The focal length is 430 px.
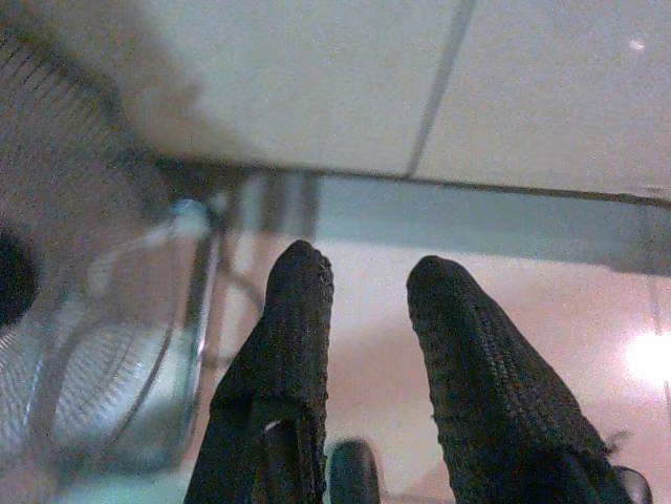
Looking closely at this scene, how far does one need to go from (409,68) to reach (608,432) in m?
0.584

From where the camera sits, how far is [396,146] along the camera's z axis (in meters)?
0.601

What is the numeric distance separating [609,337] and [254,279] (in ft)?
1.857

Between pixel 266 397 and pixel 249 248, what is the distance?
2.136 ft

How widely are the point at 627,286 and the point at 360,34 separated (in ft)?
1.915

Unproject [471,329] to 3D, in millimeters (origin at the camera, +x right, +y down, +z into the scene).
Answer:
(22, 12, 71)

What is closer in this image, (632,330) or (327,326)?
(327,326)

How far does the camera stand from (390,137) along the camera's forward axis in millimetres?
578

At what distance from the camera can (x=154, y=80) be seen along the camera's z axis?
51.4 centimetres

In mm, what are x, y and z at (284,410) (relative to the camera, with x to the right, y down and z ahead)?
(-8, 22, 60)

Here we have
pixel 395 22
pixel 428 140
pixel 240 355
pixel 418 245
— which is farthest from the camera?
pixel 418 245

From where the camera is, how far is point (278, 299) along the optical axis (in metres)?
0.078

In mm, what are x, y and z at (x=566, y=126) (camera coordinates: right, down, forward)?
(277, -155, 509)

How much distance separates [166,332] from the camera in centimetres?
64.4

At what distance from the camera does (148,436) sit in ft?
1.967

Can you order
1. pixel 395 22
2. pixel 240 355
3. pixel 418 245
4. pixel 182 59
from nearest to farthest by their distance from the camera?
1. pixel 240 355
2. pixel 395 22
3. pixel 182 59
4. pixel 418 245

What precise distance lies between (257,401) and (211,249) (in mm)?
661

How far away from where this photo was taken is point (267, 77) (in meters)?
0.490

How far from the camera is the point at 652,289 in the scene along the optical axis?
0.678 metres

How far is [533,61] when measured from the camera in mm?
419

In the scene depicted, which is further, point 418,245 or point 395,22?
point 418,245

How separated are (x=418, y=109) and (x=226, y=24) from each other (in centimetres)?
23.4

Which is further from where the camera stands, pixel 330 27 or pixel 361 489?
pixel 361 489
